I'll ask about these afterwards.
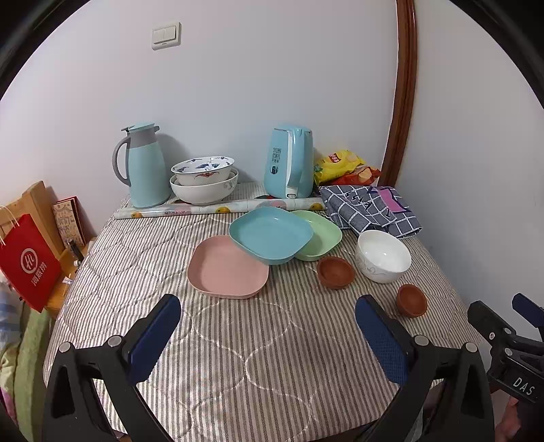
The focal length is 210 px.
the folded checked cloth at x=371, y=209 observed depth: 51.5 cm
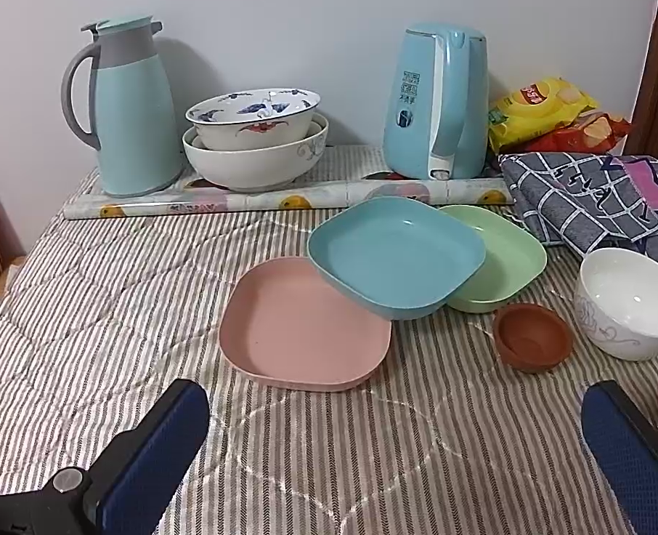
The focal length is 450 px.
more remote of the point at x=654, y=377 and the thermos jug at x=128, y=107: the thermos jug at x=128, y=107
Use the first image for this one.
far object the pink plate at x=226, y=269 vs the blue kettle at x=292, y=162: the blue kettle
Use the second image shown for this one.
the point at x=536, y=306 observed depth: 36.8 cm
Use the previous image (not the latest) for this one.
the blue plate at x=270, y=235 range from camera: 41.2 cm
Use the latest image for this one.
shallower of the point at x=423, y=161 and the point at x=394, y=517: the point at x=394, y=517
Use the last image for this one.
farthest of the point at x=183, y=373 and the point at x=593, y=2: the point at x=593, y=2
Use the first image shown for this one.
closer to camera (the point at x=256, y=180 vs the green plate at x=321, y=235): the green plate at x=321, y=235
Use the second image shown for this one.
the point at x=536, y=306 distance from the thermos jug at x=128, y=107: 52.8 cm
